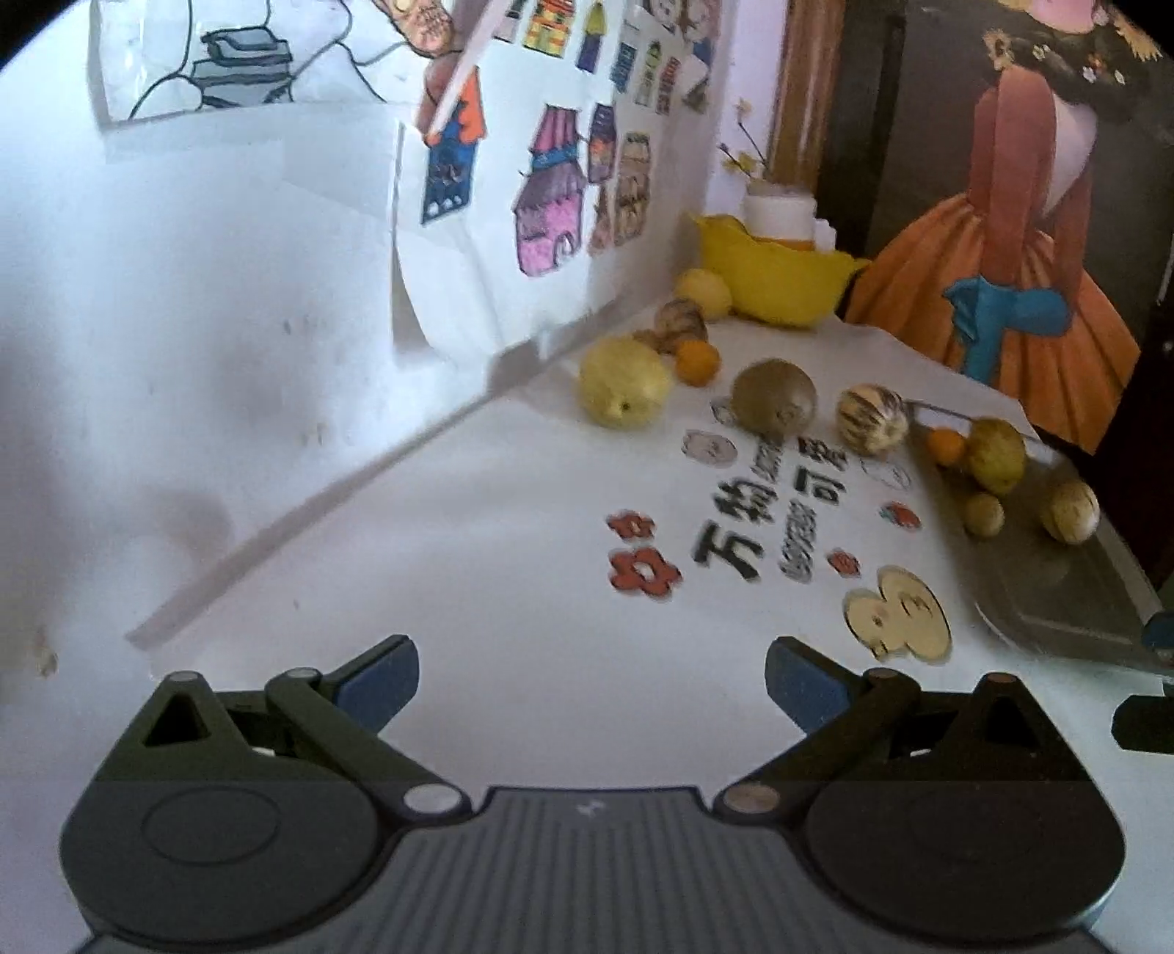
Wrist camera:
(1) Going by the photo, to move the striped melon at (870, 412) to where the large yellow-green fruit at (625, 385) is, would you go right or left?
Solution: left
(2) Does the width of the large yellow-green fruit at (625, 385) fall short of 11 centimetres? Return a boolean.
Solution: true
(3) Toward the yellow bowl at (776, 282) in the image: is the metal tray at (1025, 571) moved up or down?
Solution: up
(4) On the image's horizontal axis, does the metal tray at (1025, 571) fall left or right of the large yellow-green fruit at (625, 385)?
Solution: right
